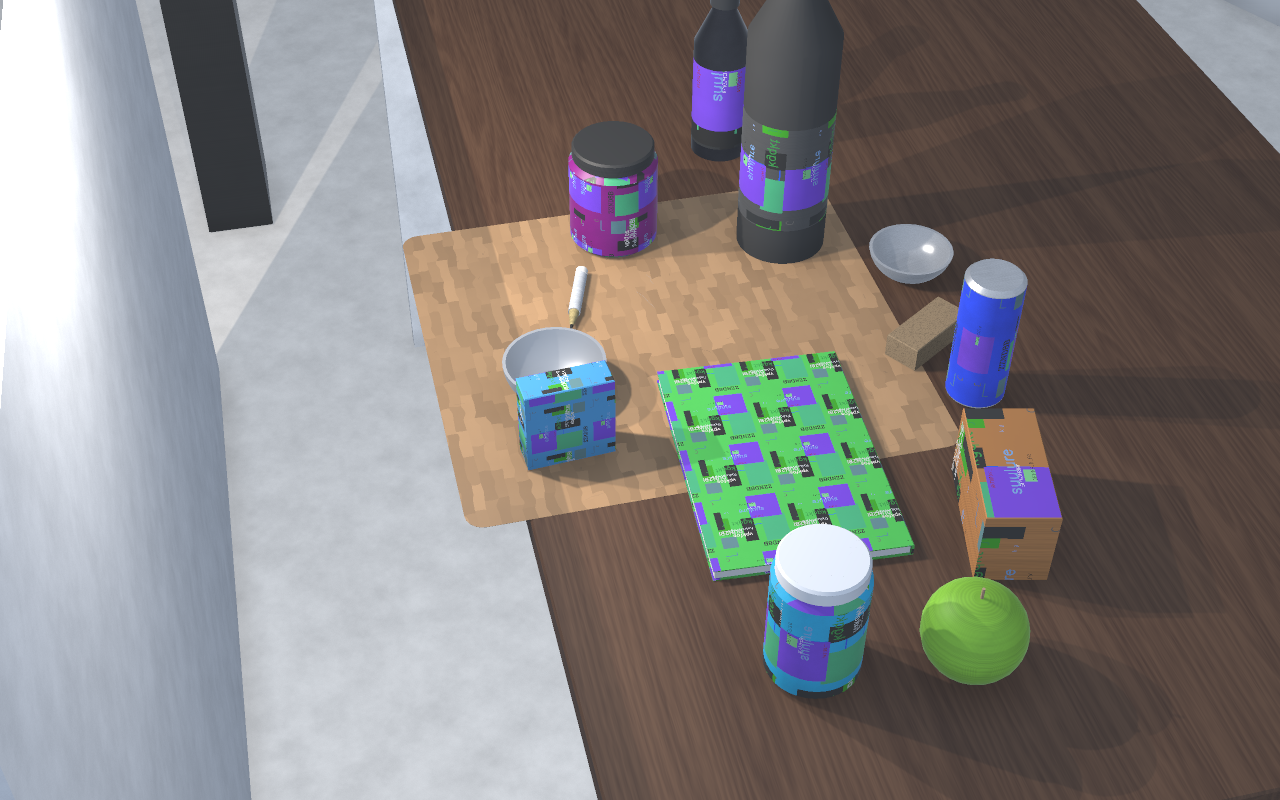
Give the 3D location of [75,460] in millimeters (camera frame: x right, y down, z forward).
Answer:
(-404, 43, 1167)

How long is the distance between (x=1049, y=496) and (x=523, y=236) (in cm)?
62.0

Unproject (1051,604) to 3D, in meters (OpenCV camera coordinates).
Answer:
(0.326, 0.162, 1.292)

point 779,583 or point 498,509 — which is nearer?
point 779,583

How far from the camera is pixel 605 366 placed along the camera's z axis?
1374 millimetres

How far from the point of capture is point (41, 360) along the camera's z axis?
3.596ft

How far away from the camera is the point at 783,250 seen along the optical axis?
1602 mm

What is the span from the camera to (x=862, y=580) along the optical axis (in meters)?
1.15

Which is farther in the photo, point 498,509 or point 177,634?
point 177,634

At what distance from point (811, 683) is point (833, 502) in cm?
20.0

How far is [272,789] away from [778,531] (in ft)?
3.34

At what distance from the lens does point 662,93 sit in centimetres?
184.3

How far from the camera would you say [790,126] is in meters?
1.50

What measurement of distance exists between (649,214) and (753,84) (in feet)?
0.57

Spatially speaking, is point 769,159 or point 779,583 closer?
point 779,583

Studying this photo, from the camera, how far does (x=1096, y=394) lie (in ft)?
4.84

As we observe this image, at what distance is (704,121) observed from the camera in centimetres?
171.7
